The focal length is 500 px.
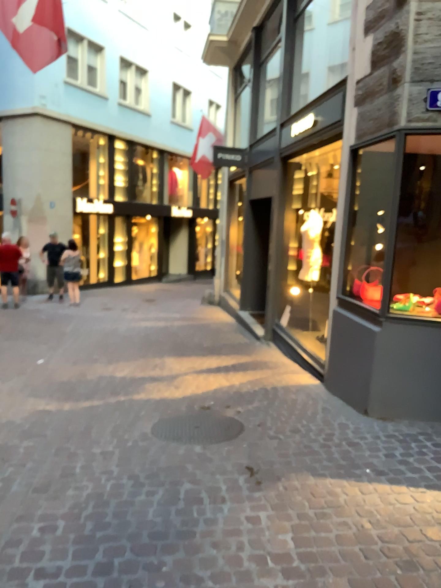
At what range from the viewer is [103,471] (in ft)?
9.59

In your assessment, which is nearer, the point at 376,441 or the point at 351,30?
the point at 376,441

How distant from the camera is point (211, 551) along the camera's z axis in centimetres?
215

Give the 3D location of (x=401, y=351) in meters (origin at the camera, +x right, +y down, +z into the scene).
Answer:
(1.44, 0.50, 3.91)

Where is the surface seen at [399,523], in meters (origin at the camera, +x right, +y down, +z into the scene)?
(0.87, 1.14, 2.40)

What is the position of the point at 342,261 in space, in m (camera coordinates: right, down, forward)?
(1.22, -0.26, 4.94)

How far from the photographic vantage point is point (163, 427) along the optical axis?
3.70 meters

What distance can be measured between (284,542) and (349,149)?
3481 millimetres

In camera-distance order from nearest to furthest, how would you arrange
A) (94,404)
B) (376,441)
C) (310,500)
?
1. (310,500)
2. (376,441)
3. (94,404)

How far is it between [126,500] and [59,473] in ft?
1.79

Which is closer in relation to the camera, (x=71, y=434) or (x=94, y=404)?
(x=71, y=434)

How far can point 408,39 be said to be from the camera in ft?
11.9

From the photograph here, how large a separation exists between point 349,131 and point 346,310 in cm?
164

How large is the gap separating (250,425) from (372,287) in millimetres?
1757

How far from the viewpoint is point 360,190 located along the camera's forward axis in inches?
189

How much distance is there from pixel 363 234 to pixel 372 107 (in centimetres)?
117

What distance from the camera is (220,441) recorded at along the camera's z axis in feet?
11.3

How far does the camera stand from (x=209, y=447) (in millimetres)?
3307

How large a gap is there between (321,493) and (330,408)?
1.54 m

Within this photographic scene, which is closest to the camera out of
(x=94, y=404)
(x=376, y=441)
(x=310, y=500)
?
(x=310, y=500)

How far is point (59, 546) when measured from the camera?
2164 millimetres

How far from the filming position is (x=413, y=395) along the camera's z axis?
3.87m

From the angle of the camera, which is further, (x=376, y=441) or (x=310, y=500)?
(x=376, y=441)
